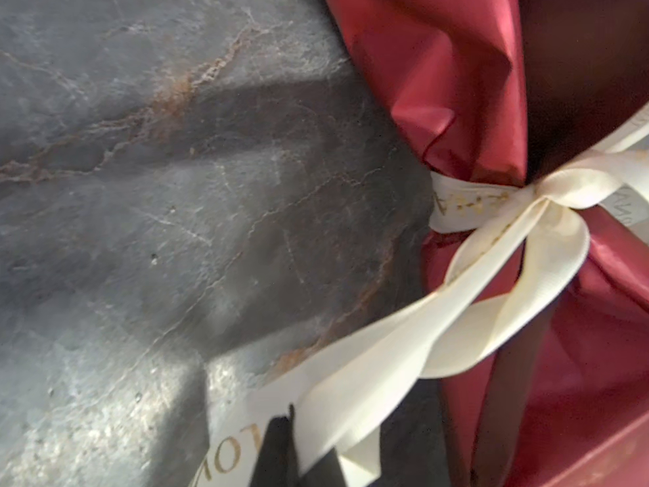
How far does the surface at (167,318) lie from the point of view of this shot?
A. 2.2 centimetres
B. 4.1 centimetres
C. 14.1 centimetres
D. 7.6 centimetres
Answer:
C
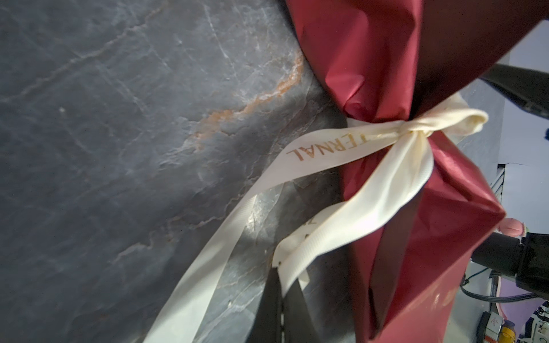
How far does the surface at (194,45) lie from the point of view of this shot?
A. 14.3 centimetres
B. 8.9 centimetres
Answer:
B
